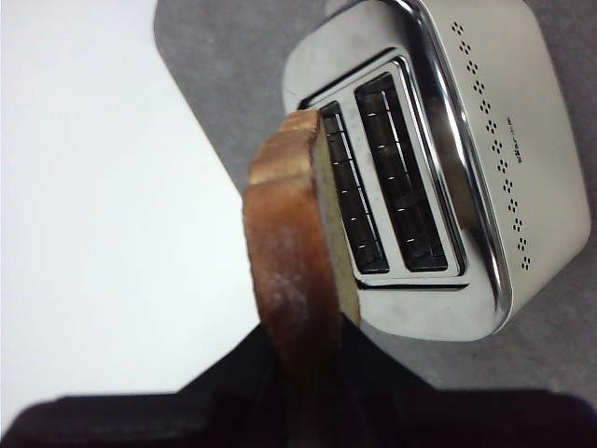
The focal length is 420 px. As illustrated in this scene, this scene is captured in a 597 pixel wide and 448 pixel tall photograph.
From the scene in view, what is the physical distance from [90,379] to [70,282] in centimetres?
17.2

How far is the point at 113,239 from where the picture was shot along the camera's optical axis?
0.75 m

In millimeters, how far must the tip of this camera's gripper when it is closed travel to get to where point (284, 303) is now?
38

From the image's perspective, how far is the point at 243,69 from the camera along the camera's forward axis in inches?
27.45

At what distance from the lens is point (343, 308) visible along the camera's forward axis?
0.430 ft

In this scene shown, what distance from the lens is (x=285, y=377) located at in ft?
0.32

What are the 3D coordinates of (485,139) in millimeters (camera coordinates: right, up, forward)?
(115, 55, 273)

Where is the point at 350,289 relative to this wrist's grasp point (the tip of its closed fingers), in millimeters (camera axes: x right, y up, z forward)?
(15, 6, 29)

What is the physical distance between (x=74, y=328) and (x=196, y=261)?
233mm

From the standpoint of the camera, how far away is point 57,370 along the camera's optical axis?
730 millimetres

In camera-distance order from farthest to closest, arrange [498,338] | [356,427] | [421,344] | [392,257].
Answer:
[421,344] → [498,338] → [392,257] → [356,427]

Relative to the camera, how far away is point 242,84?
715 mm

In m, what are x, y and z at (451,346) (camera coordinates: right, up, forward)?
(0.191, -0.160, 0.556)

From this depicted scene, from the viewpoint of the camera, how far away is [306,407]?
0.317 ft

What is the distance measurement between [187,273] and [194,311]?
69 mm

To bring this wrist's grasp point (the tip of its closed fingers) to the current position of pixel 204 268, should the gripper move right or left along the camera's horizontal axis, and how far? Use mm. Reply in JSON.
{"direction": "left", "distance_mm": 187}

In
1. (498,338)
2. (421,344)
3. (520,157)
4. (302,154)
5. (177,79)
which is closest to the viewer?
(302,154)

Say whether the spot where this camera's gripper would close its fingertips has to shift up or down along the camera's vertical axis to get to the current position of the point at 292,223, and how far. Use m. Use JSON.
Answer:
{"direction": "up", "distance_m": 0.030}

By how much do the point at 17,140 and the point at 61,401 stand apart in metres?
0.84

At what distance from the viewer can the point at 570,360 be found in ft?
1.44

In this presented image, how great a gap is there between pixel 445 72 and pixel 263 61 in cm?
44.7

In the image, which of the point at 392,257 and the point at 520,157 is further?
the point at 392,257

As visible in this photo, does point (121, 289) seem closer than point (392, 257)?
No

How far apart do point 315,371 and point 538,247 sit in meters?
0.27

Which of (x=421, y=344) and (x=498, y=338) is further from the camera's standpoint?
(x=421, y=344)

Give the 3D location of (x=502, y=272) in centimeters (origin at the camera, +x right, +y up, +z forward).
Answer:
(12.6, -3.0, 27.3)

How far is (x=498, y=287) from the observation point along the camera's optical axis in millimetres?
274
